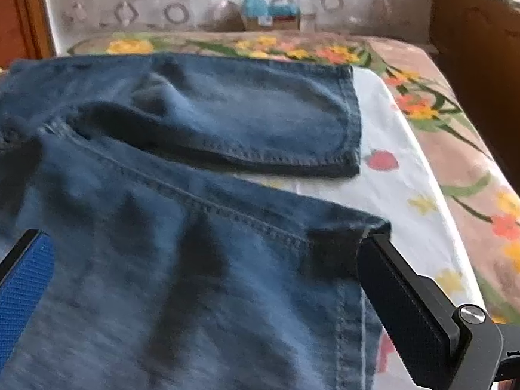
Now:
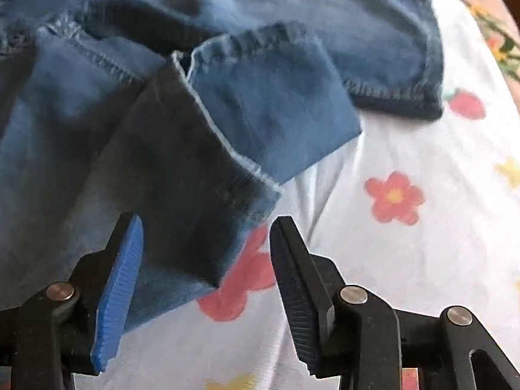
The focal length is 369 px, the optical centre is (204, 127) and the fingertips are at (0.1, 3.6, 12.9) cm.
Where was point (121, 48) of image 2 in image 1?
[108, 144]
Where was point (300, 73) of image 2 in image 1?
[249, 155]
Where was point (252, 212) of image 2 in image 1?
[228, 262]
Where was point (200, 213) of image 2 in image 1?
[185, 267]
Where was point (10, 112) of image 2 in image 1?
[23, 196]
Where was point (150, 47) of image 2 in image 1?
[130, 143]
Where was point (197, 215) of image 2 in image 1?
[183, 268]
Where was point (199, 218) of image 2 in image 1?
[184, 271]
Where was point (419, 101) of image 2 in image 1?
[340, 164]
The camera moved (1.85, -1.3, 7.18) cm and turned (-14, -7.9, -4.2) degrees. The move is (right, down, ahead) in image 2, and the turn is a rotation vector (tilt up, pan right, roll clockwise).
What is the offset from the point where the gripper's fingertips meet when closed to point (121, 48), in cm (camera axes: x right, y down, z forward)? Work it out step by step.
Same point in image 1: (108, 144)
Lens distortion: small
Corrected for the turn = (108, 144) rotated by (14, 7.9, 4.2) degrees = (162, 48)
Disparity in x = 162 - 121 = 41 px
Pixels from centre = 162 - 204 = -42 px
Depth = (focal length * move right - pixels from centre * move ahead) / disparity = (369 * 1.85 - (-42) * 7.18) / 41 = (682.65 - (-301.56)) / 41 = 984.21 / 41 = 24.0 cm
Right of the camera ≈ -5.6 cm
Down from the camera ≈ -5.4 cm
From the fingertips = (right, down, depth) - fingertips = (-5.6, -5.4, 24.0) - (0.1, 3.6, 12.9) = (-5.7, -9.0, 11.1) cm
Between the fingers? no
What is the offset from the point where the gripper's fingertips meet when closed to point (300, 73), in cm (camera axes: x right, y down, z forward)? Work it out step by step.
Same point in image 1: (249, 155)
Lens distortion: small
Corrected for the turn = (249, 155) rotated by (14, 7.9, 4.2) degrees = (304, 69)
Disparity in x = 304 - 300 = 4 px, too small to triangulate
Estimated depth ≈ 19.8 cm
Right of the camera ≈ 5.3 cm
Down from the camera ≈ -3.0 cm
From the fingertips = (right, down, depth) - fingertips = (5.3, -3.0, 19.8) - (0.1, 3.6, 12.9) = (5.2, -6.6, 6.9) cm
Between the fingers? no
